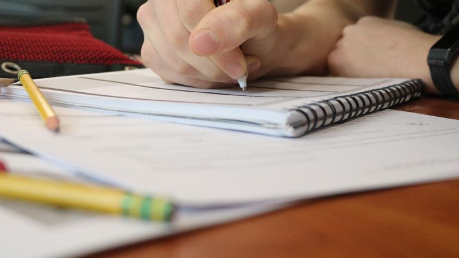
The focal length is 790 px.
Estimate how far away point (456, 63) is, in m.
0.681
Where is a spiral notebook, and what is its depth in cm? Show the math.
Position in the image: (230, 102)
Edges: (0, 90), (419, 96)
Size in pixels = sqrt((419 - 0)^2 + (96 - 90)^2) = 419 px
True size: about 28.7 cm
Depth = focal length * true size / size in pixels = 790 * 28.7 / 419 = 54.1 cm
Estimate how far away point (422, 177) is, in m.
0.432
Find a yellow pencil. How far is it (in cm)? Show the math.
Position in the image: (39, 101)
Edges: (20, 71), (57, 131)
Size in pixels = sqrt((57 - 20)^2 + (131 - 71)^2) = 70 px
True size: about 4.5 cm
Depth = focal length * true size / size in pixels = 790 * 4.5 / 70 = 50.8 cm
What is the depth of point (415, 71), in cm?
71.0
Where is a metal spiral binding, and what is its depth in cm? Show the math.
Position in the image: (359, 103)
Edges: (305, 118), (423, 86)
Size in pixels = sqrt((423 - 305)^2 + (118 - 86)^2) = 122 px
True size: about 8.4 cm
Depth = focal length * true size / size in pixels = 790 * 8.4 / 122 = 54.4 cm
